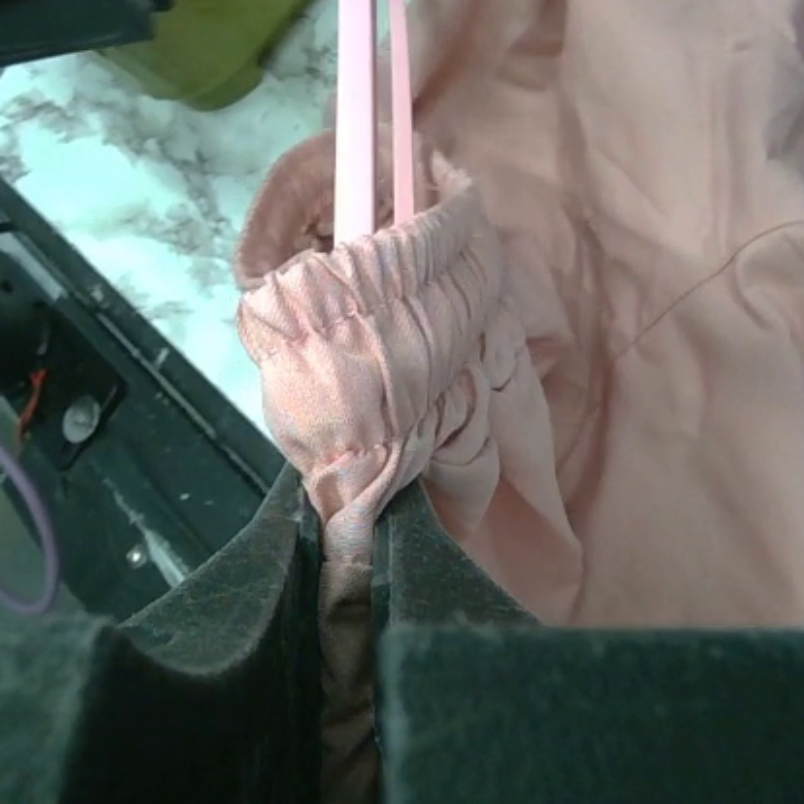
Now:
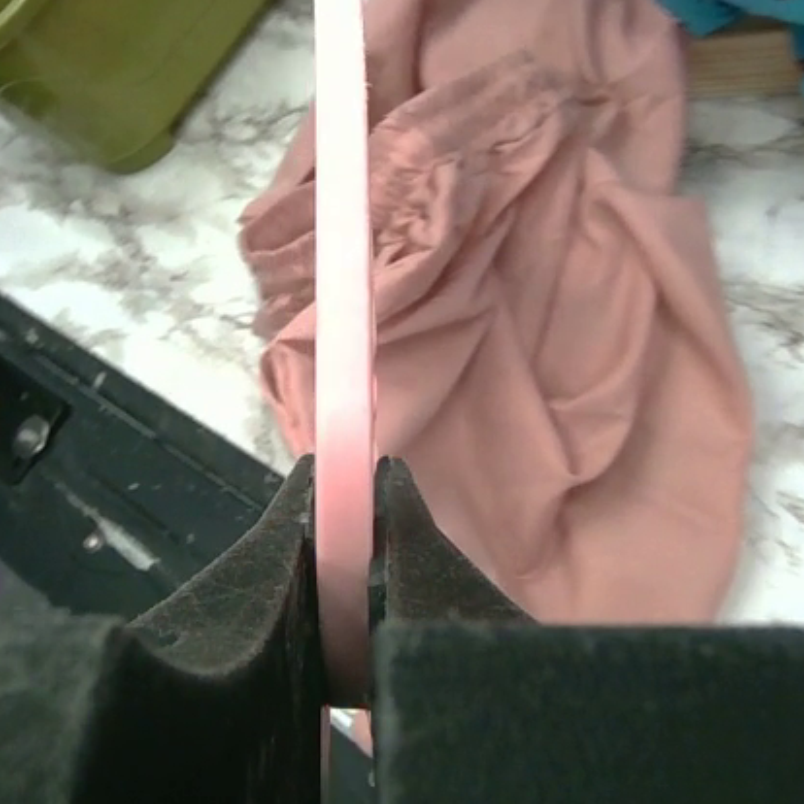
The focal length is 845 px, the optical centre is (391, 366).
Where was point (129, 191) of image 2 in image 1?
[208, 132]
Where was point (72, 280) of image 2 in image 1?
[140, 235]
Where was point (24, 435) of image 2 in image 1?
[74, 417]
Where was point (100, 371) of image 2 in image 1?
[162, 347]
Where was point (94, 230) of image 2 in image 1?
[167, 176]
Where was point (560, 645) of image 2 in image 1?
on the gripper
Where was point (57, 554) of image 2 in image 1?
[99, 562]
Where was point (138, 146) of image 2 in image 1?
[220, 78]
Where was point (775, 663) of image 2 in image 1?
on the gripper
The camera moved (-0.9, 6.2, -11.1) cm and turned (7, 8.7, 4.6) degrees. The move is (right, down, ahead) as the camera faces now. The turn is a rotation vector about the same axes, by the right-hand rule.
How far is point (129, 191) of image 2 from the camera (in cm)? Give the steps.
Match in image 1: (208, 132)
Lens distortion: small
Without the rotation = (208, 132) rotated by (-7, -8.7, -4.6) degrees = (60, 253)
Disparity in x = 60 - 129 = -69 px
Pixels from centre = 60 - 391 = -331 px
Depth = (focal length * move right - pixels from centre * move ahead) / disparity = (845 * (-0.9) - (-331) * (-11.1)) / (-69) = (-760.5 - 3674.1) / (-69) = -4434.6 / (-69) = 64.3 cm
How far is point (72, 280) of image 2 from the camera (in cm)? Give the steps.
Match in image 1: (140, 235)
Lens distortion: small
Without the rotation = (140, 235) rotated by (-7, -8.7, -4.6) degrees = (-10, 361)
Disparity in x = -10 - 72 = -82 px
Pixels from centre = -10 - 391 = -401 px
Depth = (focal length * move right - pixels from centre * move ahead) / disparity = (845 * (-0.9) - (-401) * (-11.1)) / (-82) = (-760.5 - 4451.1) / (-82) = -5211.6 / (-82) = 63.6 cm
